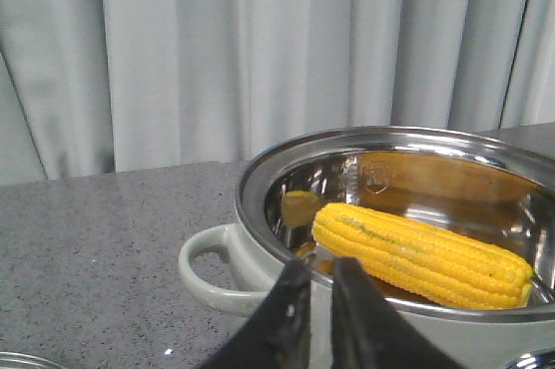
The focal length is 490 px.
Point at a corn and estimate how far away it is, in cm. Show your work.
Location: (444, 266)
Edges: (313, 224), (528, 294)
Size in pixels = sqrt((528 - 313)**2 + (294 - 224)**2) = 226 px
Physical size ~ 15.4 cm
Depth = focal length * physical size / size in pixels = 490 * 15.4 / 226 = 33.4 cm
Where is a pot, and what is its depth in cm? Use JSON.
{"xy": [529, 202], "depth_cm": 36.4}
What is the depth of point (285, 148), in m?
0.362
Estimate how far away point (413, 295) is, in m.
0.325
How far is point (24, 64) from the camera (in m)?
0.552
